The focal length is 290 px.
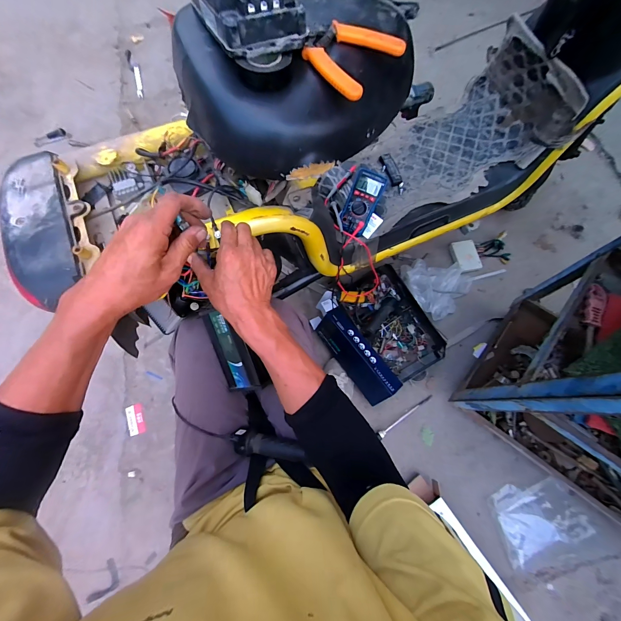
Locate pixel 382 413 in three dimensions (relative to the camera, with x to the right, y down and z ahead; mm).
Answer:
(217, 312, 874)

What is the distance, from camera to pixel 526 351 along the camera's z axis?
80.6 cm

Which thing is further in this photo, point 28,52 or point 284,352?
point 28,52

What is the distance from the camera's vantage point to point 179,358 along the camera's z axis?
52.2 cm

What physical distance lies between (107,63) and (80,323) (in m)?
1.690

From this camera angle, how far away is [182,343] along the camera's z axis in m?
0.531

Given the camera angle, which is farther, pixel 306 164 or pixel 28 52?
pixel 28 52

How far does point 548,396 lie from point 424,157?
1.904ft

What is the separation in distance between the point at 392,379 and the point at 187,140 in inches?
28.61

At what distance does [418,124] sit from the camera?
73.4 cm

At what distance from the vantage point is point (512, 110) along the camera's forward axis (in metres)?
0.665

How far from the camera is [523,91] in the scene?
0.627 m

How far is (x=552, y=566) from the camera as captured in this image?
75.7cm

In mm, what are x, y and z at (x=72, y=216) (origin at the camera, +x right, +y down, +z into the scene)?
(-359, -142, 435)

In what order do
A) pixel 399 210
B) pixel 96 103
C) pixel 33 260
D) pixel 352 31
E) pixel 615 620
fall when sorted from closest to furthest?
pixel 352 31 < pixel 33 260 < pixel 399 210 < pixel 615 620 < pixel 96 103

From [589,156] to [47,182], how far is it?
1.561 metres

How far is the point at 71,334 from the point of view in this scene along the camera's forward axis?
26.9cm

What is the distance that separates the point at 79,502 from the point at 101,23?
81.03 inches

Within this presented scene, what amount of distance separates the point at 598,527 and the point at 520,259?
789 mm

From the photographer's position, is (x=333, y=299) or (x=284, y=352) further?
(x=333, y=299)

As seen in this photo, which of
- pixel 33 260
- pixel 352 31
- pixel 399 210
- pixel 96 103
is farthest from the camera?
pixel 96 103

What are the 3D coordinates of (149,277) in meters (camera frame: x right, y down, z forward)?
(-0.163, -0.033, 0.291)

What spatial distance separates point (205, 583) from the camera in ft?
0.899
